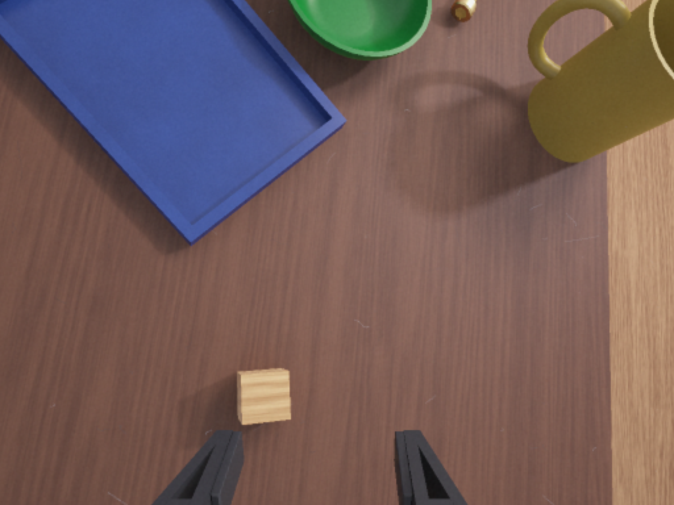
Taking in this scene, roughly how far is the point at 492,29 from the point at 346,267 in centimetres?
21.3

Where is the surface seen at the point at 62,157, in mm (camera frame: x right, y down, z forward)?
(-139, -48, 243)

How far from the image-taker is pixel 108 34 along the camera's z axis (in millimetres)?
258

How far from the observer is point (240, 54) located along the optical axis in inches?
10.92

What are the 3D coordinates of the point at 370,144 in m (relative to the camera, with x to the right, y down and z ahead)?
(0.021, -0.068, 0.295)

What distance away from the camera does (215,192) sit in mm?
258

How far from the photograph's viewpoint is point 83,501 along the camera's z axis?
0.22m

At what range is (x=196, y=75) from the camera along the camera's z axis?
0.27 meters

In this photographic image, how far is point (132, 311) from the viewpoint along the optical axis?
0.784 feet

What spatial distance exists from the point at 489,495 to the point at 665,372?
114.9 cm

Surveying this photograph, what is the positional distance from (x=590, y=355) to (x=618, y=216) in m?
1.05

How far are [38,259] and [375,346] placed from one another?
0.18 m

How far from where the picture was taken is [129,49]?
0.852 feet

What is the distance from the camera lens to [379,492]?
257mm
